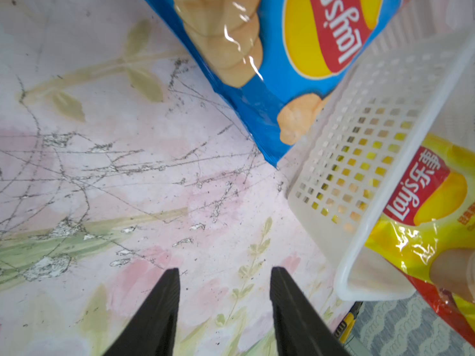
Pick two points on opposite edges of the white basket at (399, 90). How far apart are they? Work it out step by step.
Real size: about 20.5 cm
Opposite edges: (336, 271), (468, 29)
Size in pixels = sqrt((468 - 336)^2 + (271 - 29)^2) = 276 px
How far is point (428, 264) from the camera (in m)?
0.221
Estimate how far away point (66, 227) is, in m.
0.156
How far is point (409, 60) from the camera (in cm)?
20.1
